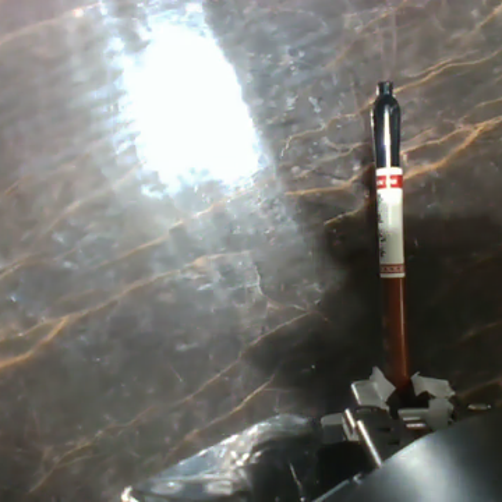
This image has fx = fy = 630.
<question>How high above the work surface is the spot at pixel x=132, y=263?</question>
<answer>It's 0.0 in up.</answer>
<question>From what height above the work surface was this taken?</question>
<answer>It's 14.0 in up.</answer>
